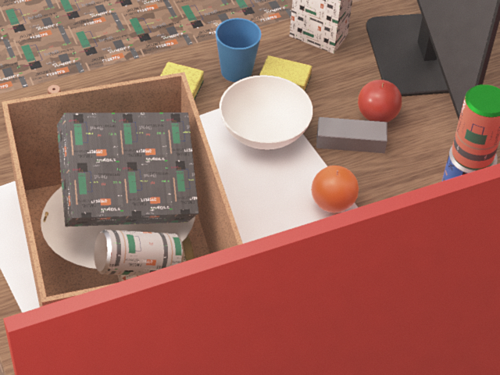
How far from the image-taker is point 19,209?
206.1 cm

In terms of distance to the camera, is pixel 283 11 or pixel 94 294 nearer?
pixel 94 294

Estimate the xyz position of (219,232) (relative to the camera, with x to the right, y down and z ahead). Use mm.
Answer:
(-49, 71, 1891)

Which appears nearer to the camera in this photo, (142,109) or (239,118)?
(142,109)

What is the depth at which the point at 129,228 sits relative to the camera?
1.94 m

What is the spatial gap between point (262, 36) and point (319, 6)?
0.15 metres

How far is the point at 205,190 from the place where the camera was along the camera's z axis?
6.393ft

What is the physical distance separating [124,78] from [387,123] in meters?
0.50

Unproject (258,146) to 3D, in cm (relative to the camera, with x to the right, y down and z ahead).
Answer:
(1.6, -7.2, 212.2)

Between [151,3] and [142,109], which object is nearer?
[142,109]

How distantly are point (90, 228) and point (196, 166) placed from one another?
20.3 centimetres

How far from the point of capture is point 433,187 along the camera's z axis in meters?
1.51

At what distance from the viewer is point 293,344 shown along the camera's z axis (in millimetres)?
1635

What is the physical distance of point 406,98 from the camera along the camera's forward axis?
7.468 ft

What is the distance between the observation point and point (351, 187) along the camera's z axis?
204.1 cm

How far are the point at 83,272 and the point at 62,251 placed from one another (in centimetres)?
10.5

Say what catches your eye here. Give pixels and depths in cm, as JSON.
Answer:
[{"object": "sponge", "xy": [287, 70], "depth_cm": 227.1}, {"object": "monitor", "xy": [441, 35], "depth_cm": 216.4}]

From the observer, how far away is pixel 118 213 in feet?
6.00
